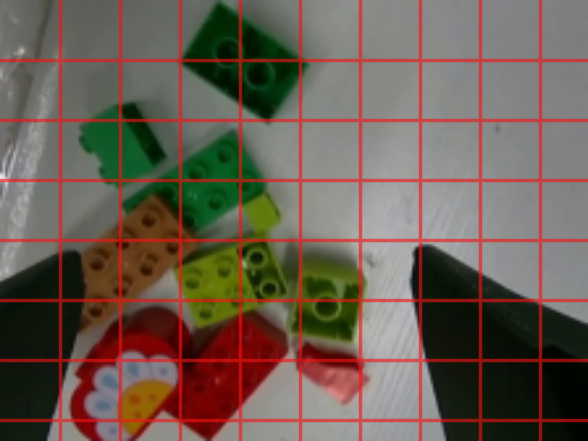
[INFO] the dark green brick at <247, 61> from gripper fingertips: 0.123 m
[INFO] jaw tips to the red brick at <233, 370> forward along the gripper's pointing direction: 0.028 m
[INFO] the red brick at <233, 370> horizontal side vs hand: Left
